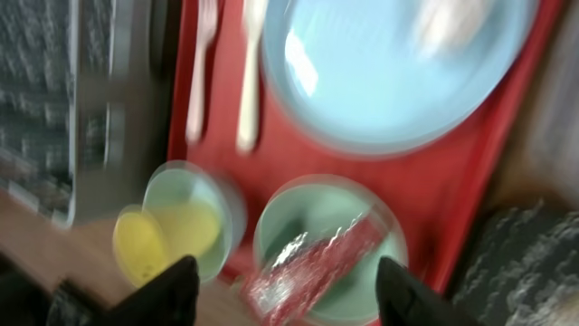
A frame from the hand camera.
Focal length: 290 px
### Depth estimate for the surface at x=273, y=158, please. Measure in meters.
0.291

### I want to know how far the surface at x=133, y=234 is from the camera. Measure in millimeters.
282

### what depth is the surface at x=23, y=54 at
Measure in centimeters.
43.6

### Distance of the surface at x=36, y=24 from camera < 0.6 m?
yes

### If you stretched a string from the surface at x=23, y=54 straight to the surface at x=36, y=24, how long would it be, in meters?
0.058

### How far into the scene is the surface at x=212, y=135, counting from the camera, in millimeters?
322

